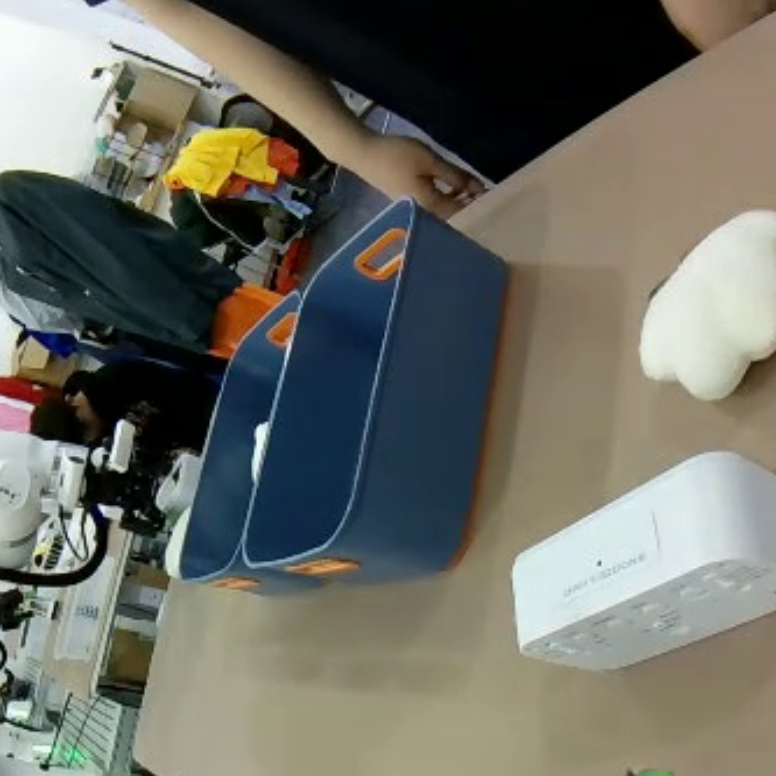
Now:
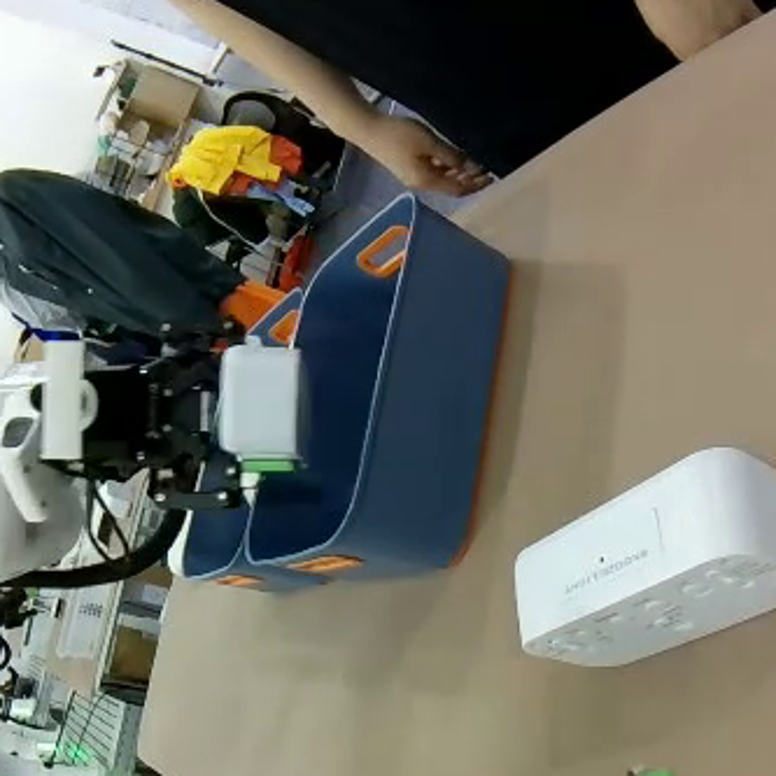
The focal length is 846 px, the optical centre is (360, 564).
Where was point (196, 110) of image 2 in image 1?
[194, 112]
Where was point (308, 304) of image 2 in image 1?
[306, 306]
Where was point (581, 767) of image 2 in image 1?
[578, 770]
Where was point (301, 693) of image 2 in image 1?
[298, 695]
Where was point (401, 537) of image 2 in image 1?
[399, 539]
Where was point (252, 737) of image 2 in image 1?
[249, 739]
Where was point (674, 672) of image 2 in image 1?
[671, 675]
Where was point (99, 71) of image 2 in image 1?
[96, 72]
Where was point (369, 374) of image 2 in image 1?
[367, 376]
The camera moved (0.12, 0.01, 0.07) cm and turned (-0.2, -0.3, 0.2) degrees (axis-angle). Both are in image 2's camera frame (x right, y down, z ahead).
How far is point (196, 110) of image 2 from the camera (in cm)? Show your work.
Match in image 1: (194, 112)
Lens distortion: too large to triangulate
Depth by eye ~ 466.6 cm
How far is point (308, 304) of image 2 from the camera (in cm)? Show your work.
Match in image 1: (306, 306)
Lens distortion: too large to triangulate
Depth by eye ~ 75.5 cm
